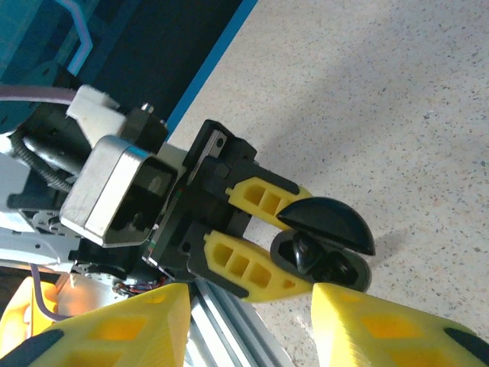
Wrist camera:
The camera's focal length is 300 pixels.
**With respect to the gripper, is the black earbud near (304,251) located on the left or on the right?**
right

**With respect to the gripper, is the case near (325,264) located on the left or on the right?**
right

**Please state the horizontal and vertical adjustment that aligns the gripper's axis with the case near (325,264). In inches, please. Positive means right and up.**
(1.4, -0.9)

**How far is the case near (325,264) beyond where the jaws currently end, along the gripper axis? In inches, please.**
1.6

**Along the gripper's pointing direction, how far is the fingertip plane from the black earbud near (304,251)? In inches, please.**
1.6

